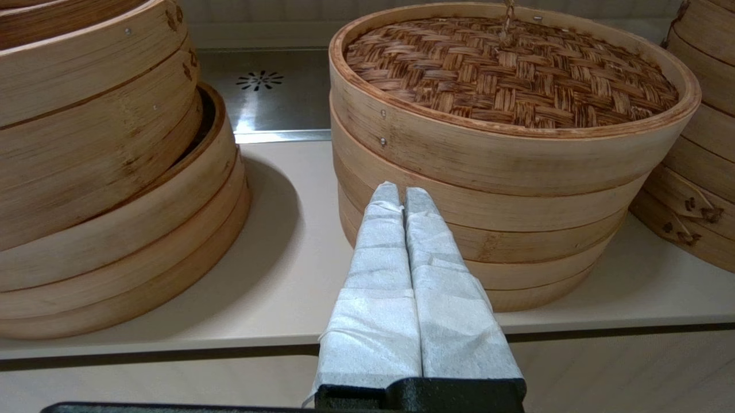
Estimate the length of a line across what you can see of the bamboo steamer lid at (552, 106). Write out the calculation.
Actual size ≈ 22.6 cm
Opposite edges: (331, 75), (683, 125)
Size in pixels = √((683 - 331)² + (125 - 75)²) = 356 px
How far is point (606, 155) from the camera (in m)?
0.220
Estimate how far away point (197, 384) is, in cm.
32.2
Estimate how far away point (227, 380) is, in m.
0.321
